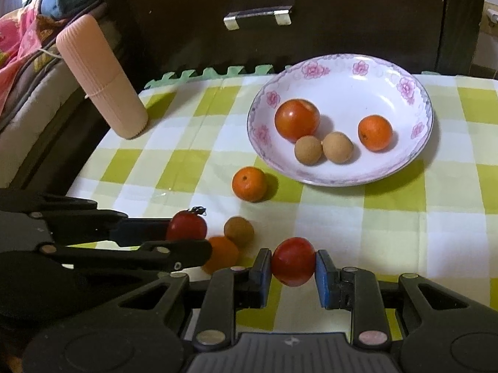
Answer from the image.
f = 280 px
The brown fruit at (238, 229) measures 26 mm across.
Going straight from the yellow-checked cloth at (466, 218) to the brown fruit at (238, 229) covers 198 mm.
